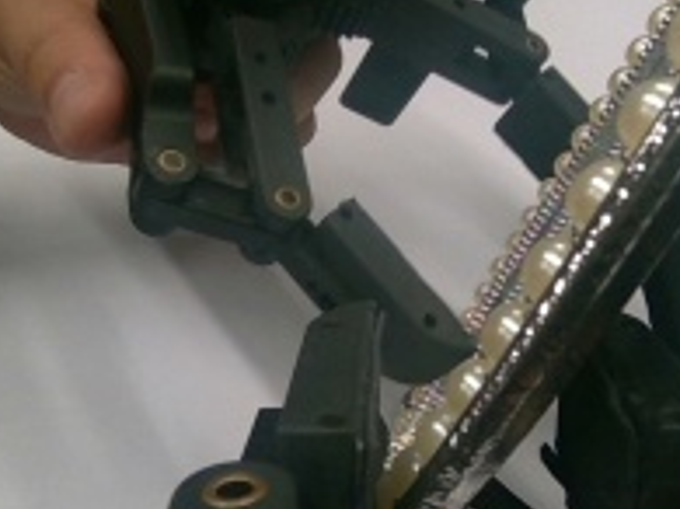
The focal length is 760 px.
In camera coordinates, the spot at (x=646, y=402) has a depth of 74 mm.
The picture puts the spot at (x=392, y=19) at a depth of 206 mm.
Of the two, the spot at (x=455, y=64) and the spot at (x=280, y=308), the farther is the spot at (x=280, y=308).
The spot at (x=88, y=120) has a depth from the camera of 180 mm.
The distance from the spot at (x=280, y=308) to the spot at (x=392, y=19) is 98 mm.
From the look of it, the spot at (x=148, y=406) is 224 mm from the camera.
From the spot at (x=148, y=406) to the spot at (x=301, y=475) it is 161 mm.
